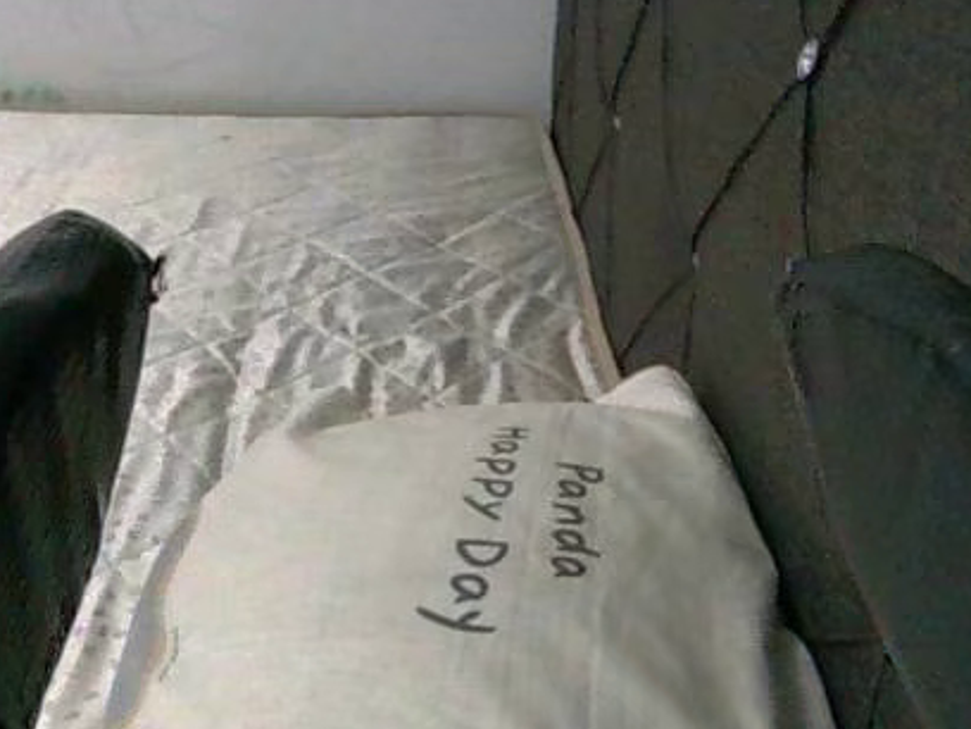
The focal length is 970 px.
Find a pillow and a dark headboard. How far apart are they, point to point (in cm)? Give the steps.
Pillow: pixel (460, 603), depth ≈ 40.3 cm
Dark headboard: pixel (855, 8), depth ≈ 39.7 cm
Offset across the image ≈ 29.5 cm
Depth offset = 40.3 − 39.7 = 0.6 cm
Distance = √(offset across the image² + depth offset²) = √(29.5² + 0.6²) = 29.5 cm
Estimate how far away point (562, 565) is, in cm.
41.9
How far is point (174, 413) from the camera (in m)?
0.771
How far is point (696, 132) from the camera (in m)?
0.605
